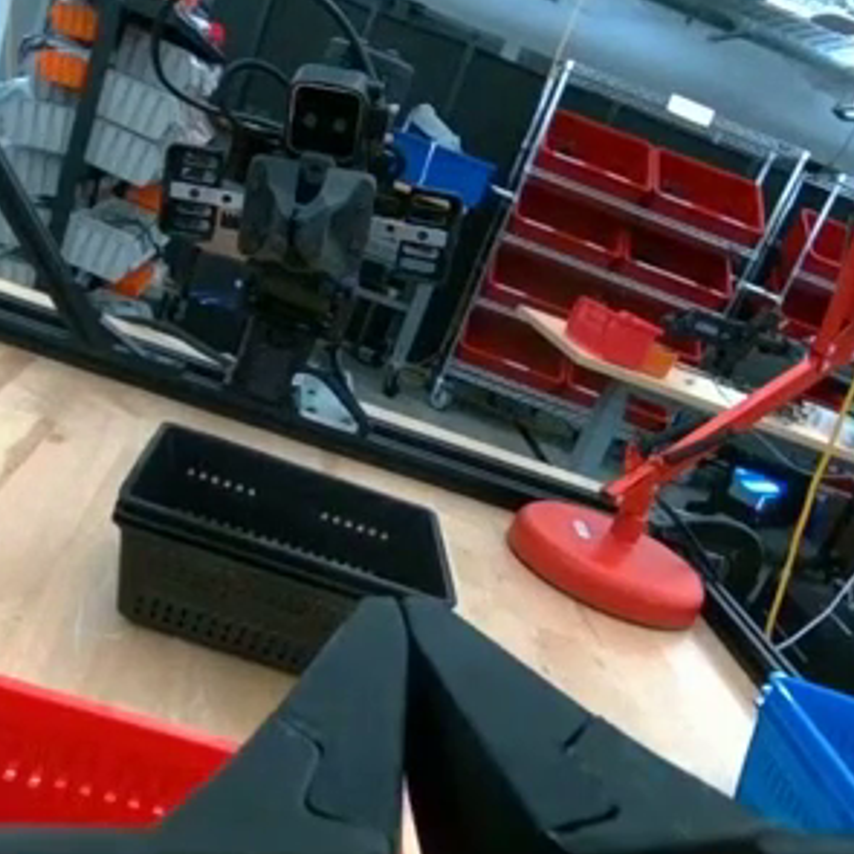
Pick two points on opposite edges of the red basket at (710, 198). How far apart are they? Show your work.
Real size ≈ 48.1 cm
Opposite edges: (657, 181), (762, 216)
Size in pixels = √((762 − 657)² + (216 − 181)²) = 111 px
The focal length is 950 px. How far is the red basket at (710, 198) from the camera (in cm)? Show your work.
Depth = focal length × real size ÷ size in pixels = 950 × 48.1 ÷ 111 = 411.7 cm
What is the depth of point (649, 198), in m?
3.95
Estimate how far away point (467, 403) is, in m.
3.99
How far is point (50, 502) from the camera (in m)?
0.51
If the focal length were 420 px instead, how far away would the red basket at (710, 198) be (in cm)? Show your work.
Depth = focal length × real size ÷ size in pixels = 420 × 48.1 ÷ 111 = 182.0 cm
